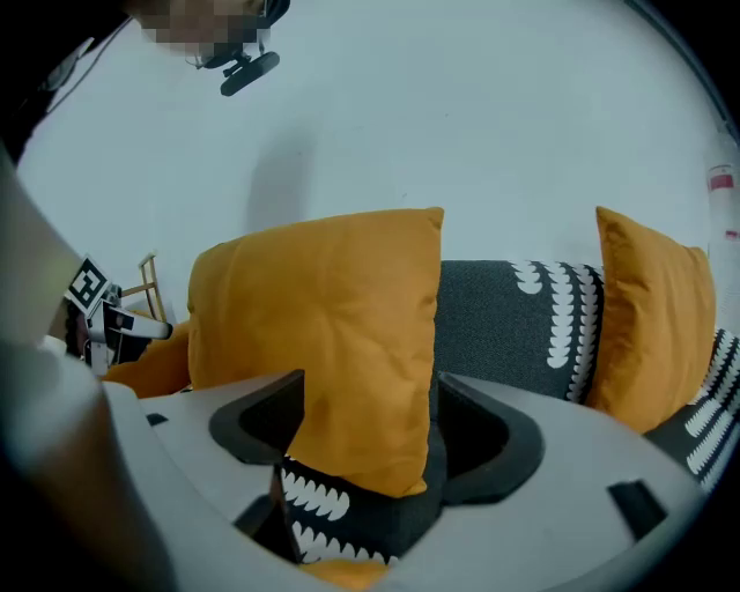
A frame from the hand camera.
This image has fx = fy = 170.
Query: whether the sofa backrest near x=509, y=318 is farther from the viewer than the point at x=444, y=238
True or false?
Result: False
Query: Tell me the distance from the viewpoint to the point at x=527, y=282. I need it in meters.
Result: 0.233 m
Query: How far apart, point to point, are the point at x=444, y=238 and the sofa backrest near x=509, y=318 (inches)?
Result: 6.8 in
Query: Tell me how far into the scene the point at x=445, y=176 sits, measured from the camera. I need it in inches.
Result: 10.3 in
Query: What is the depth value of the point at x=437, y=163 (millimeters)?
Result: 259 mm
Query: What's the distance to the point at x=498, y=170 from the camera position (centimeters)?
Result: 23.3 cm
